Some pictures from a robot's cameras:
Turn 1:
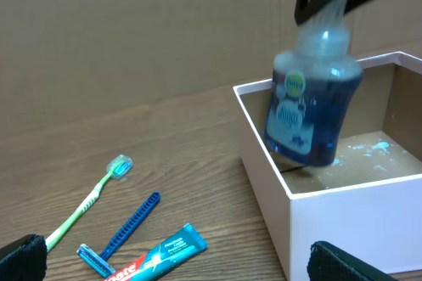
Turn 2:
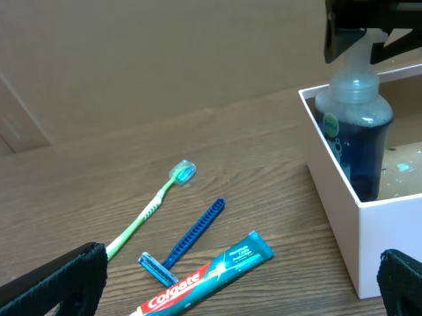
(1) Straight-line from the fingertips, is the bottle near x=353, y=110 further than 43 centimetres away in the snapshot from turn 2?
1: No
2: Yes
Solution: 1
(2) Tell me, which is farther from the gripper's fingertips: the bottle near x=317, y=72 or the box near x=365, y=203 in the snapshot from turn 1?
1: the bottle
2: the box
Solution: 1
